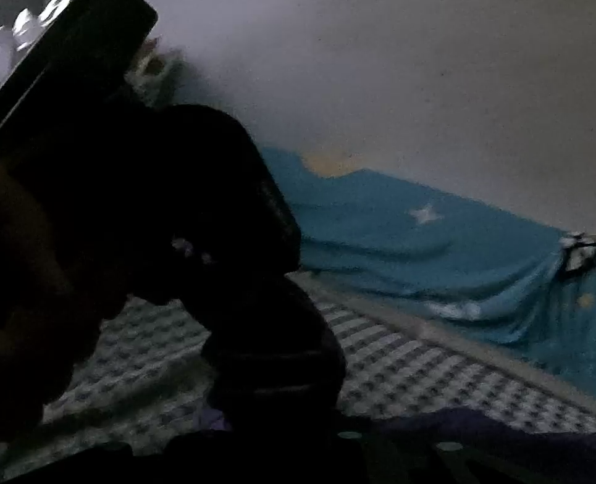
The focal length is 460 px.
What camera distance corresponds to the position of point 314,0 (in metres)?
0.754

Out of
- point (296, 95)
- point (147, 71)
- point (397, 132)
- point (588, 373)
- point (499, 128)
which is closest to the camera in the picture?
point (588, 373)

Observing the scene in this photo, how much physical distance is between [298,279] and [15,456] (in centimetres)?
44.0

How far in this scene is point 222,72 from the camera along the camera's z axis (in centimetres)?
89.2

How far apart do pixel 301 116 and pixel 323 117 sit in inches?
1.88

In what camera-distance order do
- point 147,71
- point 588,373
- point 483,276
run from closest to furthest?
point 588,373, point 483,276, point 147,71

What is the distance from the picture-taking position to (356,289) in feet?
1.997

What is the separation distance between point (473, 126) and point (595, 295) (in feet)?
0.958

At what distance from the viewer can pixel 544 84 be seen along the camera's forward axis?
550mm

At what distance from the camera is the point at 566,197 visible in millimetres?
541

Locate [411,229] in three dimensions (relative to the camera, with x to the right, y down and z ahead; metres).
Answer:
(0.147, -0.018, 0.587)

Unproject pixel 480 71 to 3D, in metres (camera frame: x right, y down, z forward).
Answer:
(0.262, -0.254, 0.602)

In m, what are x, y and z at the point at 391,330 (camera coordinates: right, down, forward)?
(0.116, 0.107, 0.554)

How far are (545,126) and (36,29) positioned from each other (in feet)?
2.910

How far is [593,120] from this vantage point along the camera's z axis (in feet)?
1.681

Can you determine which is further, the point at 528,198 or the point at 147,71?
the point at 147,71

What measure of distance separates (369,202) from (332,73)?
262mm

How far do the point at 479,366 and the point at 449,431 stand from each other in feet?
0.732

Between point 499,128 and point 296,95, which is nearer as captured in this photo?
point 499,128

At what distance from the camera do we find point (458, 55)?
619 millimetres

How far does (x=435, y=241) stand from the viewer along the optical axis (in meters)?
0.566

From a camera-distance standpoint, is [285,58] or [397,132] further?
[285,58]

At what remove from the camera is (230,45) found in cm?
87.6
